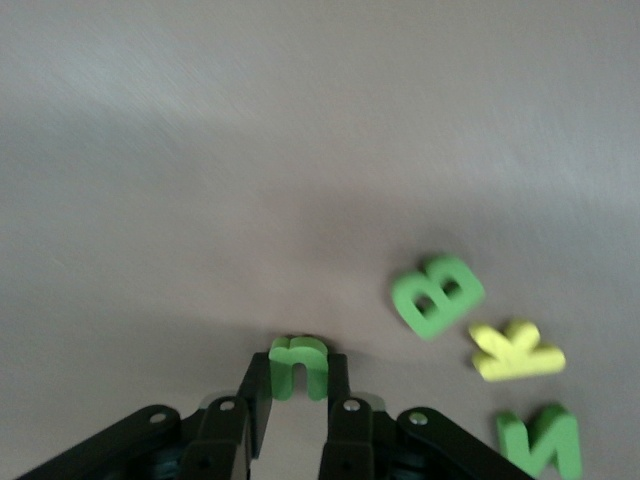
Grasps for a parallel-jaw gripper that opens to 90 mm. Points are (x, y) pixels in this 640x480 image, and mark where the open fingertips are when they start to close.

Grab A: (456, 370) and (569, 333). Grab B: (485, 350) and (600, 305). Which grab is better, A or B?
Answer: A

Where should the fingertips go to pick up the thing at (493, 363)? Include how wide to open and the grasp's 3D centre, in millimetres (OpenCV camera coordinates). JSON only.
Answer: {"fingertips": [[511, 294], [511, 390]], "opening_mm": 43, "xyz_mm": [77, 41, 157]}

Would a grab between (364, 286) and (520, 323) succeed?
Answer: No

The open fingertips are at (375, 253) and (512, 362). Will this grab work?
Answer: No

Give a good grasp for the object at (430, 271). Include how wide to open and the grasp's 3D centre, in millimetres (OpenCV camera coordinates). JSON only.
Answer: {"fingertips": [[359, 355], [516, 227]], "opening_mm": 79, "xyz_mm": [44, 20, 153]}

